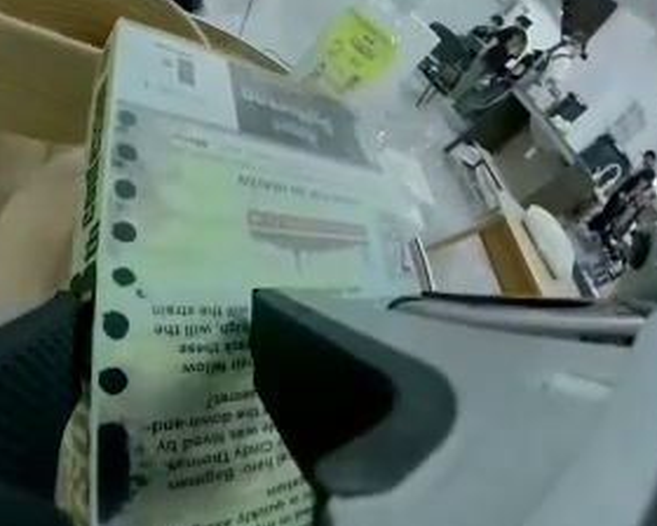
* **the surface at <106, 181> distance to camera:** 9 centimeters
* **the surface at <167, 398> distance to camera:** 10 centimeters
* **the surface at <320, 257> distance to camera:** 16 centimeters
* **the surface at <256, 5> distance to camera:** 201 centimeters
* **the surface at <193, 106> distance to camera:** 12 centimeters
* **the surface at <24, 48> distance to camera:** 12 centimeters
